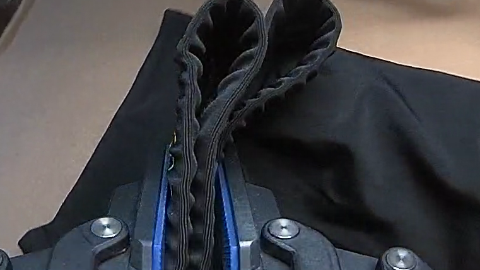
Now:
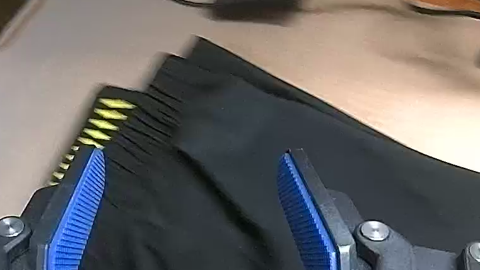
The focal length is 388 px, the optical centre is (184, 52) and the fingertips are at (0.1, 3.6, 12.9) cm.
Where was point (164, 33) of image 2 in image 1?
[144, 13]
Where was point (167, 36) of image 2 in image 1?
[148, 14]
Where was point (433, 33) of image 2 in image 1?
out of view
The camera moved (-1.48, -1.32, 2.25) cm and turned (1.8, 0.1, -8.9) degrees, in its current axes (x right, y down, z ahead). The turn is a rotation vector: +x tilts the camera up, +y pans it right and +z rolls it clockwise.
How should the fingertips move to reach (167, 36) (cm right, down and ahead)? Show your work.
Match in image 1: (148, 14)
Lens distortion: small
Without the rotation = (148, 14) rotated by (-1.8, -0.1, 8.9) degrees = (153, 21)
Shift in y = 21 − 36 = -15 px
Pixels from centre = 21 − 52 = -31 px
Depth = (focal length × move down − pixels from centre × move ahead) ÷ shift = (388 × (-1.32) − (-31) × 2.25) ÷ (-15) = (-512.16 − (-69.75)) ÷ (-15) = -442.41 ÷ (-15) = 29.5 cm
Right of the camera = (x − centre x) × depth ÷ focal length = (167 − 184) × 29.5 ÷ 388 = -1.3 cm
Down from the camera = (y − centre y) × depth ÷ focal length = (36 − 52) × 29.5 ÷ 388 = -1.2 cm
From the fingertips = (right, down, depth) − fingertips = (-1.3, -1.2, 29.5) − (0.1, 3.6, 12.9) = (-1.4, -4.8, 16.6) cm
Is that point where the fingertips would close? no
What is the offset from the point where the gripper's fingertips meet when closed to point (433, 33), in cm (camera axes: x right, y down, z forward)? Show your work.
Match in image 1: out of view, so can't triangulate
Depth ≈ 20.8 cm
Right of the camera ≈ 15.6 cm
Down from the camera ≈ -1.2 cm
From the fingertips = (right, down, depth) − fingertips = (15.6, -1.2, 20.8) − (0.1, 3.6, 12.9) = (15.5, -4.8, 7.9) cm
Is that point where the fingertips would close? no
